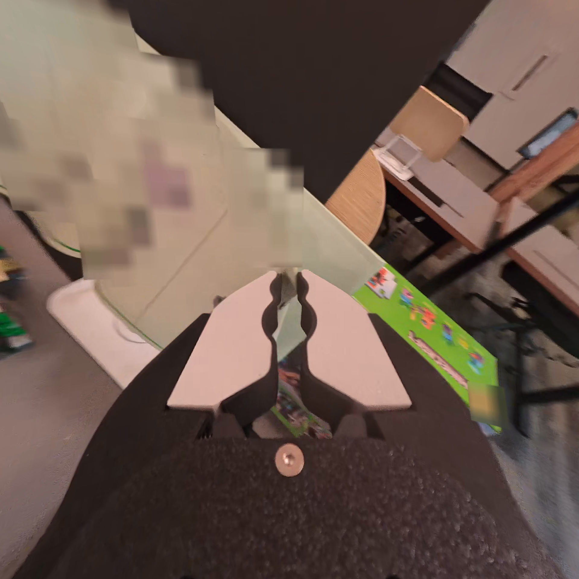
3D distance between the point at (236, 39) and the point at (497, 311): 2.493 metres
range to the point at (290, 474): 0.050 metres
the point at (343, 402) z-depth: 0.065 metres
the point at (498, 297) → the point at (402, 213) length: 1.749 metres
depth of the point at (402, 213): 1.288 metres
range to the point at (237, 97): 0.157 metres
the point at (497, 311) range from camera: 1.946 metres
nearer of the point at (236, 39) and the point at (498, 297): the point at (236, 39)
